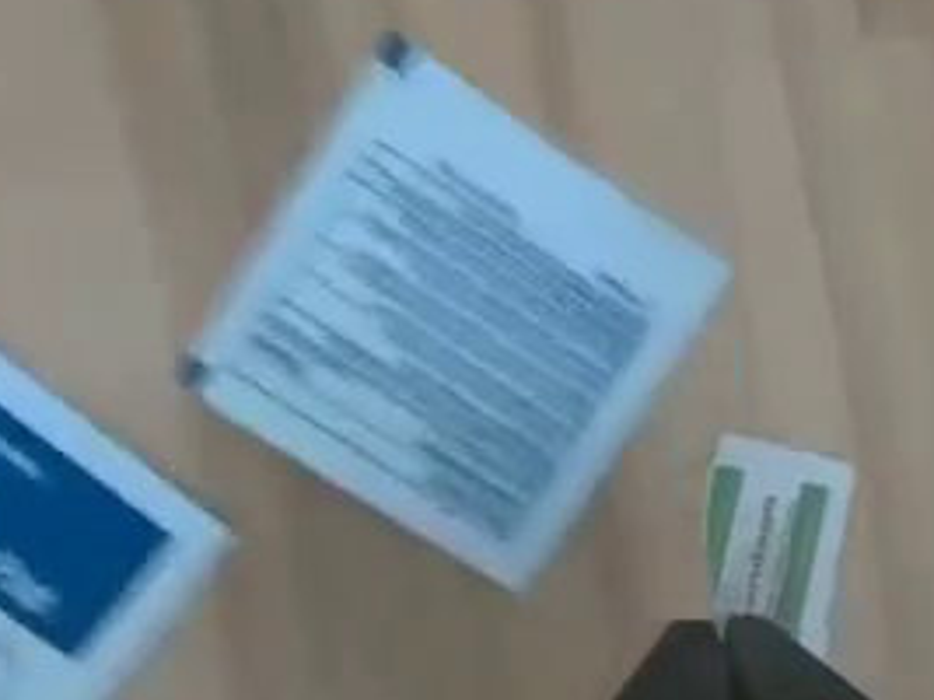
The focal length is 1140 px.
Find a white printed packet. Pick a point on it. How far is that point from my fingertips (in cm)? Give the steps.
Where the fingertips would meet: at (722, 663), depth ≈ 10.9 cm
White printed packet: at (463, 309), depth ≈ 13.9 cm
Ahead = object depth − fingertip depth = 13.9 − 10.9 = 3.0 cm
Right of the fingertips ≈ -2.9 cm
Down from the fingertips ≈ -3.8 cm
Total distance = √(ahead² + right² + down²) = √(3.0² + (-2.9)² + (-3.8)²) = 5.6 cm
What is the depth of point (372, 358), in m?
0.138
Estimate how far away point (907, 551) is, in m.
0.150
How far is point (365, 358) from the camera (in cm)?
13.8
